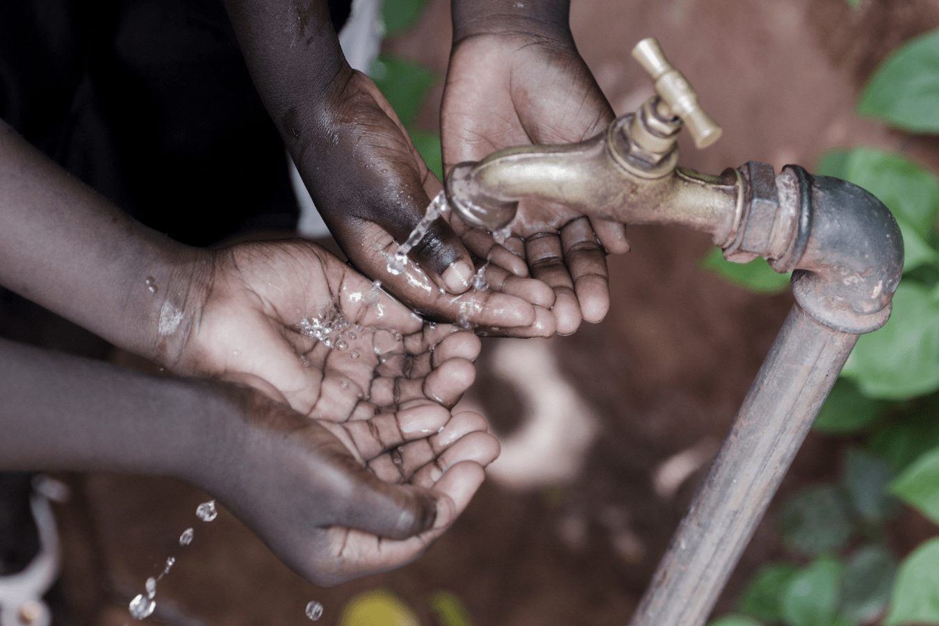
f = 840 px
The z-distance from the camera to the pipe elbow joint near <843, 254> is 24.5 centimeters.
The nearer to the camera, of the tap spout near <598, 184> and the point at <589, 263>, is the tap spout near <598, 184>.
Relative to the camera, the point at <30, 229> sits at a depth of 27.7 centimeters.
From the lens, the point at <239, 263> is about 32.1 centimeters away.
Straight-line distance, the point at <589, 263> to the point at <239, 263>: 13.8 centimeters.
